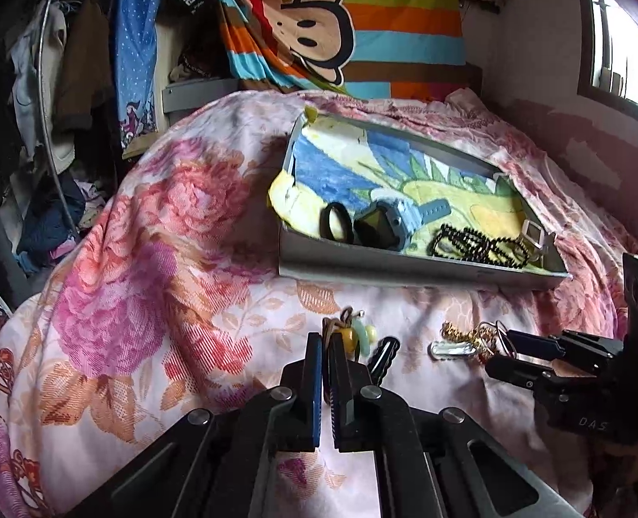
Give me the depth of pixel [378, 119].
The camera is 87.7 cm from pixel [378, 119].
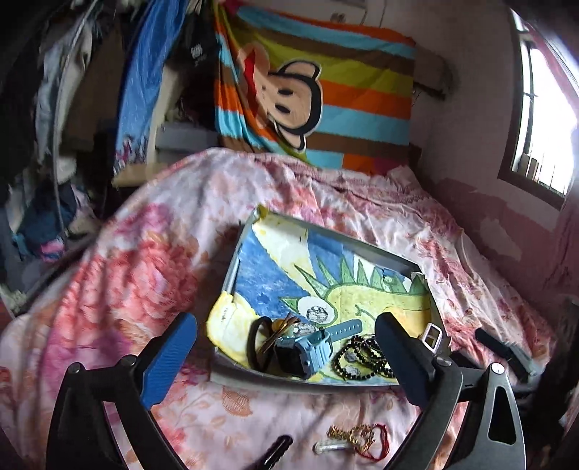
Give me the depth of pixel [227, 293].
The camera is 22.9 cm from pixel [227, 293].
